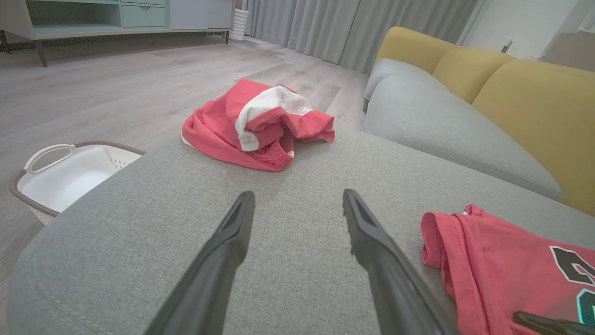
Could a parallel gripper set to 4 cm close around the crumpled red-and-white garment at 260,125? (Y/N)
N
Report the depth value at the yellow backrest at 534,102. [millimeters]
935 mm or so.
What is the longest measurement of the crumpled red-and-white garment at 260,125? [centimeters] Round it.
Maybe 22 cm.
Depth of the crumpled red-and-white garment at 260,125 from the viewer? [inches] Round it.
9 in or so.
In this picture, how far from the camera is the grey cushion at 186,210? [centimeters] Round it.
Around 22 cm.
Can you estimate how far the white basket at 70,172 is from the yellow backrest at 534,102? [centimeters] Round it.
About 167 cm.
